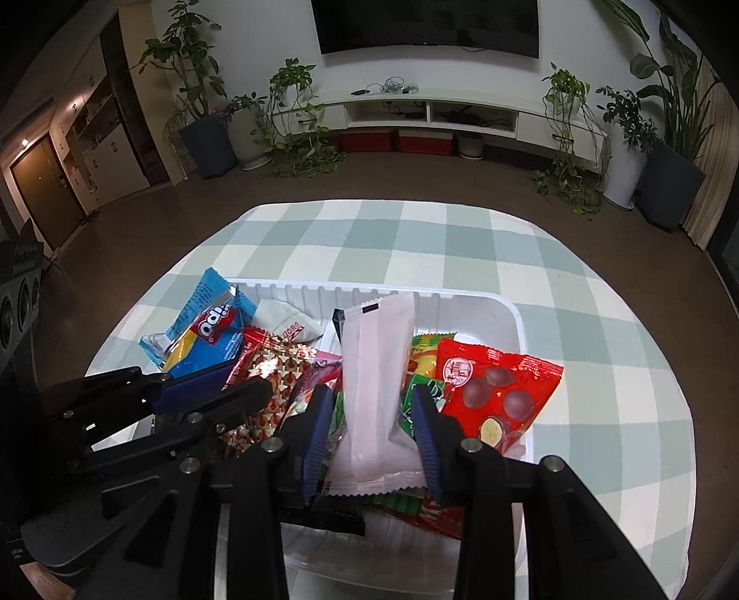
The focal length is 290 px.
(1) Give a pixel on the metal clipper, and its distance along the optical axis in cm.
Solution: I'd need a view that shows the metal clipper, and this one doesn't.
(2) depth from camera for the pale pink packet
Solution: 13.9 cm
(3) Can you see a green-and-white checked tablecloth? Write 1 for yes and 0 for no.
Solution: 1
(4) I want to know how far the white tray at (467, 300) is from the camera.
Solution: 21.1 cm
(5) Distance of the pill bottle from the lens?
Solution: I can't find the pill bottle in this picture.
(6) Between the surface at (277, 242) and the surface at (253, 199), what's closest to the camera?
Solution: The surface at (277, 242)
